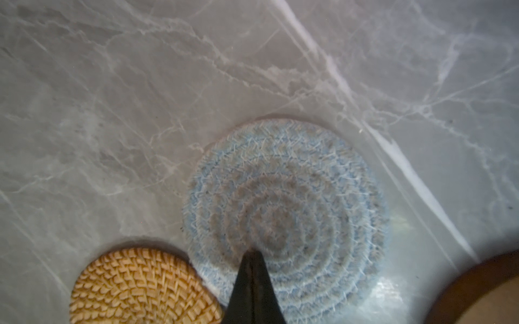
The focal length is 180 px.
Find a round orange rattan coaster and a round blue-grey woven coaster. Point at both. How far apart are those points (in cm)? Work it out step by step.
Round orange rattan coaster: pixel (139, 286), depth ≈ 11.0 cm
Round blue-grey woven coaster: pixel (283, 195), depth ≈ 9.0 cm
Offset in the image plane ≈ 10.1 cm
Depth offset = 11.0 - 9.0 = 2.0 cm
Total distance = √(offset in the image plane² + depth offset²) = √(10.1² + 2.0²) = 10.3 cm
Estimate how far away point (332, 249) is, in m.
0.090
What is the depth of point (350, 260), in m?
0.089
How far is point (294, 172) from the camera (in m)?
0.088
